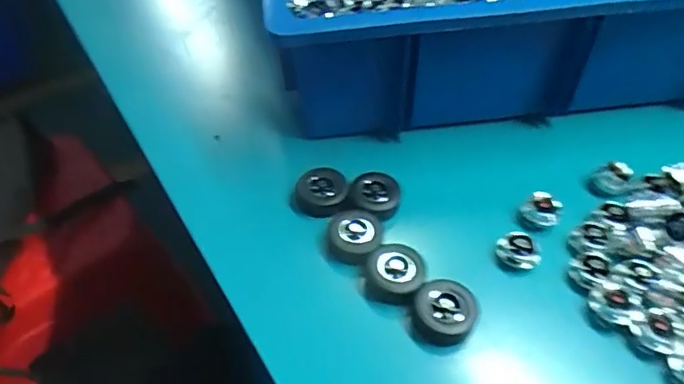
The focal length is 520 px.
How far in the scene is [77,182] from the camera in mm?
859

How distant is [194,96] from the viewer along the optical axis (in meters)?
1.489

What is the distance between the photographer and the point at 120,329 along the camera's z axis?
69.7 cm

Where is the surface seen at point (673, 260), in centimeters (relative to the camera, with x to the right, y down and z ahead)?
(20.6, 4.2, 33.2)

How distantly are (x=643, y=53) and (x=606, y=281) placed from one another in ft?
0.707

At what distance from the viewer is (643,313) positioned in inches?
12.32

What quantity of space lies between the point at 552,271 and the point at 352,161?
0.706 ft

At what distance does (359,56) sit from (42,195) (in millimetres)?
721

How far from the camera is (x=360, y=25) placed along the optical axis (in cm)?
35.0

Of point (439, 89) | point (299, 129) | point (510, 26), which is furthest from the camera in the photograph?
point (299, 129)

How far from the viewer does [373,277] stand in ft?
1.105

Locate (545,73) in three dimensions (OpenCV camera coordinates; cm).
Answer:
(16.2, -9.5, 42.2)

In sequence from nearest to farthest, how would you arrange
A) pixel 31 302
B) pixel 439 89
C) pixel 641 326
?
pixel 641 326 < pixel 439 89 < pixel 31 302

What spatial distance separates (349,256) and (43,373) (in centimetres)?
56.6

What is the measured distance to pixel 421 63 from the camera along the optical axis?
1.293 feet

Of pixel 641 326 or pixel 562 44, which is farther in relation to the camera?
pixel 562 44

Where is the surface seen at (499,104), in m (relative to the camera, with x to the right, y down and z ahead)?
(0.134, -0.075, 0.451)

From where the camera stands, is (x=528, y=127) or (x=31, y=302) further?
(x=31, y=302)

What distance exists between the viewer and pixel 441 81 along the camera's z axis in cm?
41.9

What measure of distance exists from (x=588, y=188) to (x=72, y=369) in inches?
26.46

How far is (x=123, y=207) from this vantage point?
0.709m

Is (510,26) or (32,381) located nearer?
(510,26)

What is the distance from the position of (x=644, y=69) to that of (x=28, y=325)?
29.64 inches
